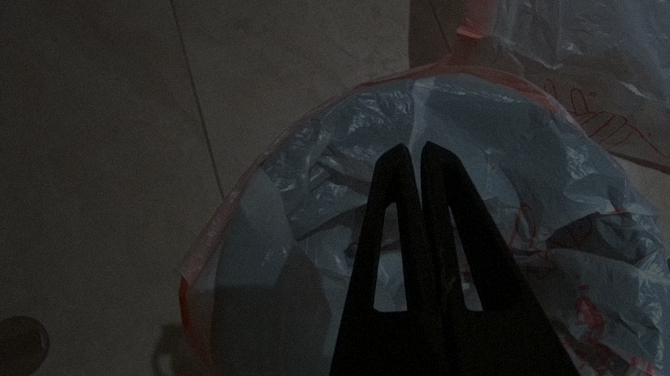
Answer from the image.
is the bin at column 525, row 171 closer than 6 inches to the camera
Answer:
no
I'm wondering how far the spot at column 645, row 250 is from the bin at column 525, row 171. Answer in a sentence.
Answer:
They're about 3.2 inches apart.
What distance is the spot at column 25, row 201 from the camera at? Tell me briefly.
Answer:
21.6 inches or so.
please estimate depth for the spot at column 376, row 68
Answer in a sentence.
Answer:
The spot at column 376, row 68 sits about 24.3 inches away.
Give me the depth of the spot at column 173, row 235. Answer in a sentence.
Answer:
The depth is 21.5 inches.
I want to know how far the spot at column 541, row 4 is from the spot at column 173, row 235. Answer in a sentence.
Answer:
My estimate is 16.8 inches.
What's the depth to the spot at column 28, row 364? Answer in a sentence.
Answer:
It's about 19.9 inches away.
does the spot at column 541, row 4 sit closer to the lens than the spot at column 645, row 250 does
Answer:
no
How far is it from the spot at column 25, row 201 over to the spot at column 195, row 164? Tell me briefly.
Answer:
Around 7.0 inches.
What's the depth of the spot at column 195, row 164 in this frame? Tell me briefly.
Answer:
About 22.5 inches from the camera.
